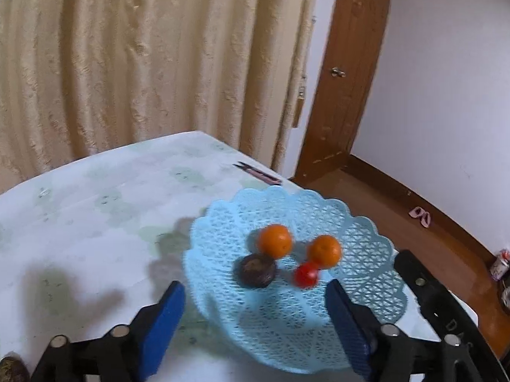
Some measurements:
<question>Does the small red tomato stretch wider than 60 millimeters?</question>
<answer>No</answer>
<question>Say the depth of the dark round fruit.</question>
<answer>Depth: 220 millimeters.</answer>
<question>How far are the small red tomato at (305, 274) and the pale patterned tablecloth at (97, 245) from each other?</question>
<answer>Looks like 244 millimeters.</answer>
